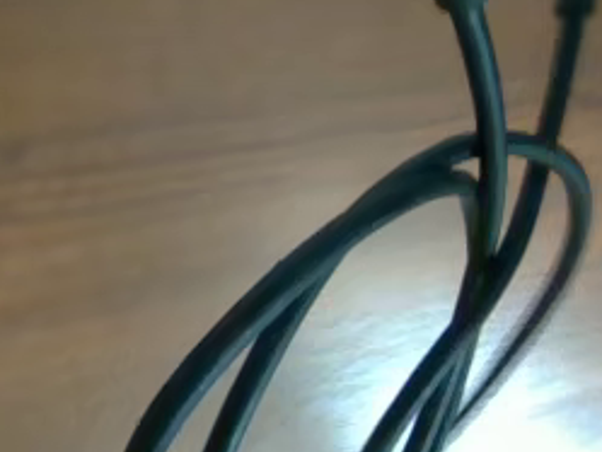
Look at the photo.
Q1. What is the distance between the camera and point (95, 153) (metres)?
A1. 0.418 m.

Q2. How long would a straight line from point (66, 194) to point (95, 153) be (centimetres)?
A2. 2.8 cm.

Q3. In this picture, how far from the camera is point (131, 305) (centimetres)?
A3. 43.1 cm.

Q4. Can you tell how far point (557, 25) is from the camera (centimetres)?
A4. 53.8 cm.

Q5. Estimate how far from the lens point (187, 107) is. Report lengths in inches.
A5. 17.4 in.

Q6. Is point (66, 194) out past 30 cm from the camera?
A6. Yep.

